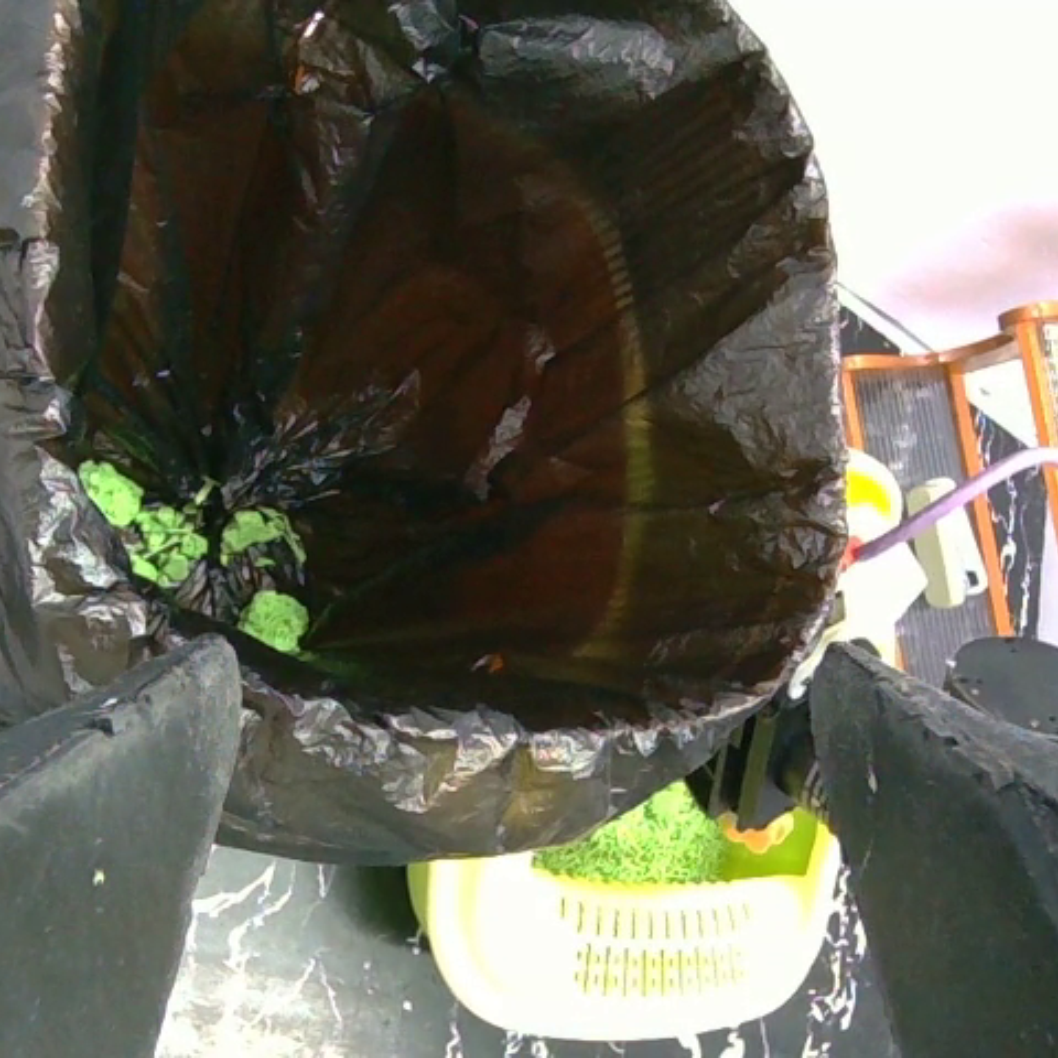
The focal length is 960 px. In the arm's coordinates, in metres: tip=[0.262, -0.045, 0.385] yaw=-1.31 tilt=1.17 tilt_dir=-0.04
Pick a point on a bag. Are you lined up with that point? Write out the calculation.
Bag: at (371, 263)
Spot straight below the gripper: (331, 673)
Gap right in the picture ≈ 0.080 m
Gap up in the picture ≈ 0.193 m
Picture right, in the arm's axes = (cos(yaw), sin(yaw)) = (cos(-1.31), sin(-1.31)) = (0.258, -0.966)
Picture up, in the arm's axes = (-sin(yaw), cos(yaw)) = (0.966, 0.258)
Move = gap right × picture right + gap up × picture up = 0.080 × (0.258, -0.966) + 0.193 × (0.966, 0.258) = (0.207, -0.027) m
Target = tip + move = (0.262, -0.045) + (0.207, -0.027) = (0.469, -0.072) m
Length of the move = √(0.207² + (-0.027)²) = 0.209 m
Lined up (within 0.02 m)? 0.209 ≥ 0.02, so no
